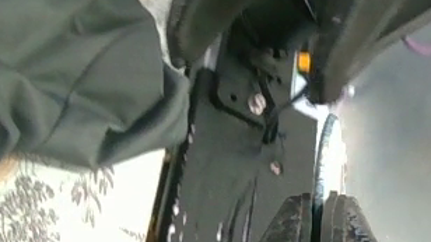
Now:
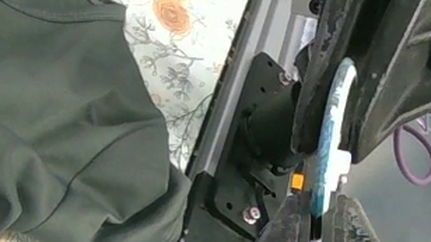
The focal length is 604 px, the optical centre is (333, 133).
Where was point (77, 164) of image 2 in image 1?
[70, 78]
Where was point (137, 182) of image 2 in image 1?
[133, 89]
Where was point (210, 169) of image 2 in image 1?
[210, 64]
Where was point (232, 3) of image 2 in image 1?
out of view
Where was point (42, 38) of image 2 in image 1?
out of view
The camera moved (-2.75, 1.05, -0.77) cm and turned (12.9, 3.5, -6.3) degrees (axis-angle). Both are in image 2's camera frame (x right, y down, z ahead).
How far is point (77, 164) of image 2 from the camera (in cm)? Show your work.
Match in image 1: (70, 78)
Lens distortion: small
Corrected for the turn = (70, 78) rotated by (-12.9, -3.5, 6.3) degrees = (25, 183)
Shift in x = 25 − 77 = -52 px
Pixels from centre = 25 − 333 = -308 px
Depth = (focal length × move right − pixels from centre × move ahead) ÷ shift = (604 × (-2.75) − (-308) × (-0.77)) ÷ (-52) = (-1661 − 237.16) ÷ (-52) = -1898.16 ÷ (-52) = 36.5 cm
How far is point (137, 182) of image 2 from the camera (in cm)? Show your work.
Match in image 1: (133, 89)
Lens distortion: small
Corrected for the turn = (133, 89) rotated by (-12.9, -3.5, 6.3) degrees = (89, 202)
Shift in x = 89 − 137 = -48 px
Pixels from centre = 89 − 333 = -244 px
Depth = (focal length × move right − pixels from centre × move ahead) ÷ shift = (604 × (-2.75) − (-244) × (-0.77)) ÷ (-48) = (-1661 − 187.88) ÷ (-48) = -1848.88 ÷ (-48) = 38.5 cm
